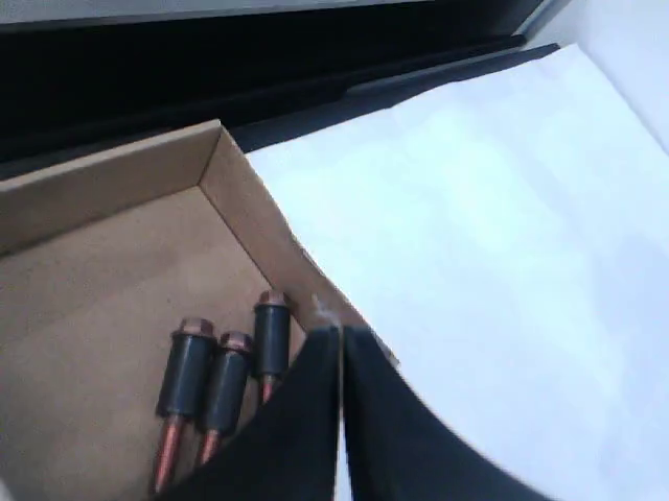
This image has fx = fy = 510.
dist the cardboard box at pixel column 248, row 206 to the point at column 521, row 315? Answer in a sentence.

The 3D distance between the cardboard box at pixel column 248, row 206 and the point at column 521, row 315 comes to 21.1 cm.

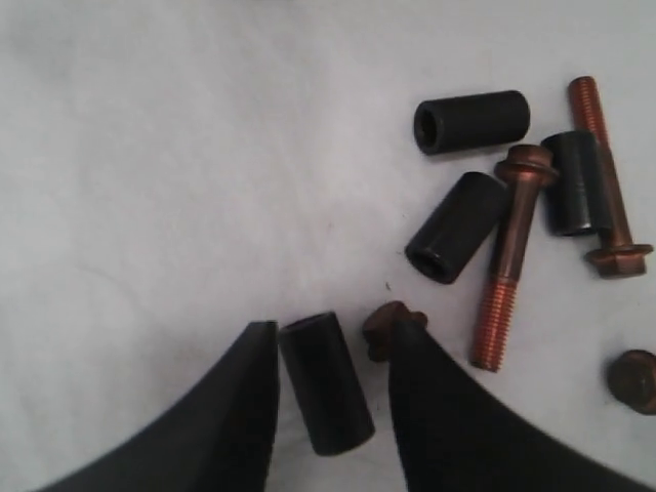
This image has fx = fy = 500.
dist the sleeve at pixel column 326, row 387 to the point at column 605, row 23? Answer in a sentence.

The 3D distance between the sleeve at pixel column 326, row 387 and the point at column 605, row 23 comes to 17.3 cm.

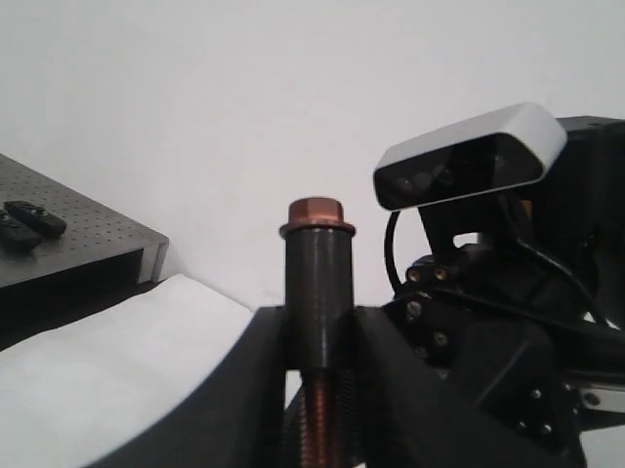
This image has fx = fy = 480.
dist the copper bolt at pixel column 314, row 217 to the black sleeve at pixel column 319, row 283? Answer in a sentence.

The 3D distance between the copper bolt at pixel column 314, row 217 and the black sleeve at pixel column 319, row 283 comes to 1.6 cm.

